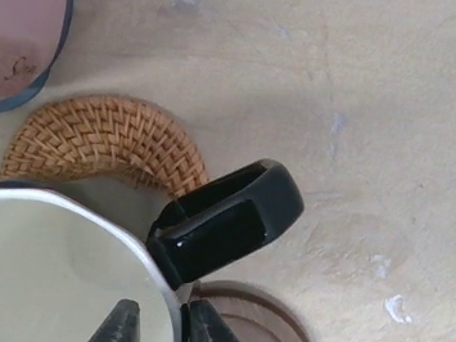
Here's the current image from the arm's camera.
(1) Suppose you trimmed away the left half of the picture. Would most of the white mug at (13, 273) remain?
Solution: no
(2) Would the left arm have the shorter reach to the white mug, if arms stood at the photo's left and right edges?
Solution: yes
